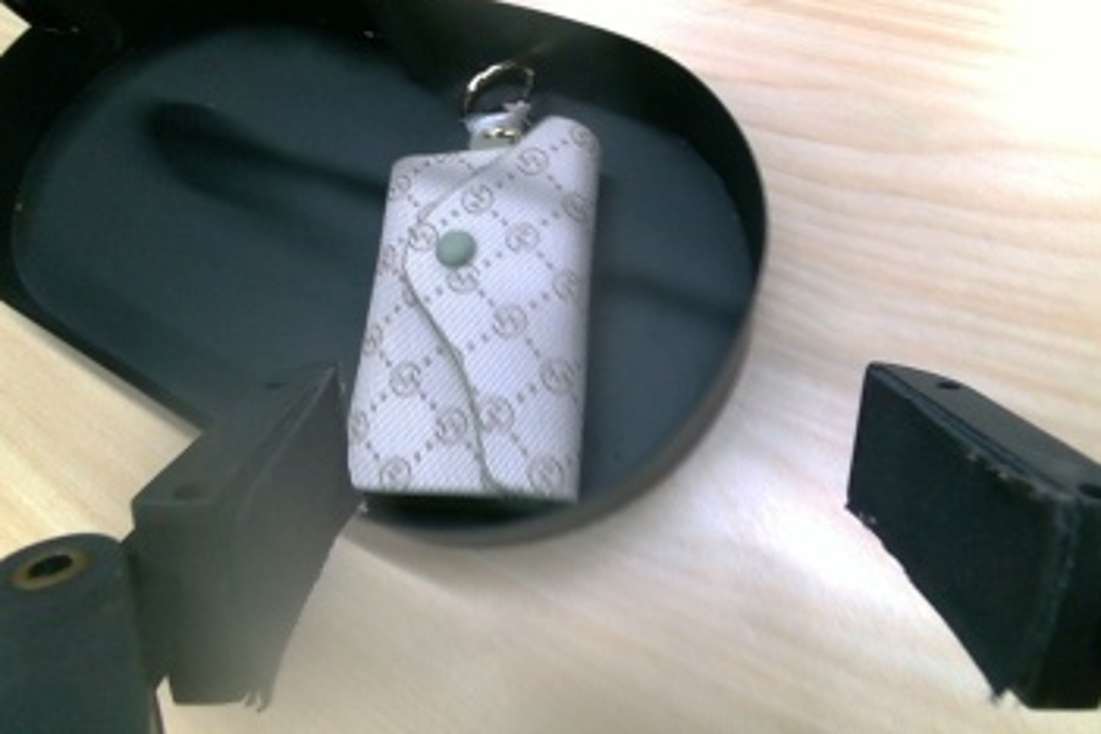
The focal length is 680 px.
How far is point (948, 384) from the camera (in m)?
0.09
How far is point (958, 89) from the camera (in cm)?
19.9
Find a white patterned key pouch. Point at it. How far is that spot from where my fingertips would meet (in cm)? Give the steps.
Where the fingertips would meet: at (592, 396), depth ≈ 11.2 cm
White patterned key pouch: at (468, 399), depth ≈ 16.8 cm
Forward = object depth - fingertip depth = 16.8 - 11.2 = 5.6 cm
Right of the fingertips ≈ -2.6 cm
Down from the fingertips ≈ 0.4 cm
Distance = √(forward² + right² + down²) = √(5.6² + (-2.6)² + 0.4²) = 6.2 cm
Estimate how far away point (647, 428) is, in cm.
17.7
